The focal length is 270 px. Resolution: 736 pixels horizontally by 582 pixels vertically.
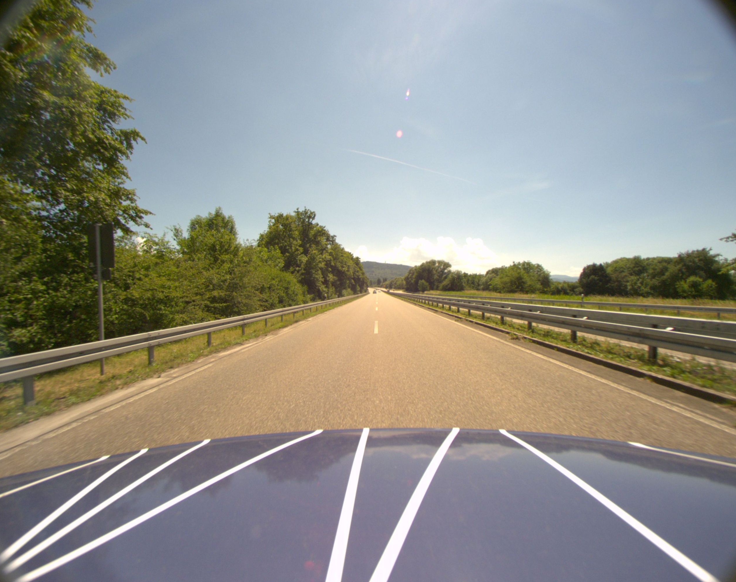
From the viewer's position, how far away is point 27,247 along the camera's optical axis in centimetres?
511

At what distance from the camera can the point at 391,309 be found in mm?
22314

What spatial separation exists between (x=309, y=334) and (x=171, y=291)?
494cm

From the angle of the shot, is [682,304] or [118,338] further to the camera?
[682,304]

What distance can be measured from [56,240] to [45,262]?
2499 millimetres

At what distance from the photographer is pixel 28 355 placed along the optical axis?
5428mm

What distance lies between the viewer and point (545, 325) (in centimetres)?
759

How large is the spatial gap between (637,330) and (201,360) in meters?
9.88

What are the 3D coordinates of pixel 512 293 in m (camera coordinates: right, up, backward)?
(23.41, -0.39, -43.12)

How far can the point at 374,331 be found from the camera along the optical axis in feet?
35.8

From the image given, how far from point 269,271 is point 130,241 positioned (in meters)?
12.6

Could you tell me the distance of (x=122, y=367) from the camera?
6396 millimetres

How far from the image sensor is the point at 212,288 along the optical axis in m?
12.9

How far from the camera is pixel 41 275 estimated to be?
6217 millimetres

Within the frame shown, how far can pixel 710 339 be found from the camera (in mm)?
3979

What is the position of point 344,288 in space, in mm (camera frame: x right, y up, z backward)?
(-5179, 635, -57821)

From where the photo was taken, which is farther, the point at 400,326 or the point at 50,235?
the point at 400,326

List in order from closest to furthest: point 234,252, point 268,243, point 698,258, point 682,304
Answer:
point 234,252 < point 682,304 < point 268,243 < point 698,258

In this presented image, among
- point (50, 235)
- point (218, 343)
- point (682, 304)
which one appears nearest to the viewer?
point (50, 235)

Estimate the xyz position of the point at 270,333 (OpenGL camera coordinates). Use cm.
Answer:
(-396, -172, -1068)

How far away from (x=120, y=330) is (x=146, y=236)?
4054 mm

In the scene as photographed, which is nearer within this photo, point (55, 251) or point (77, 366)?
point (77, 366)

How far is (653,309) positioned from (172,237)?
32074mm
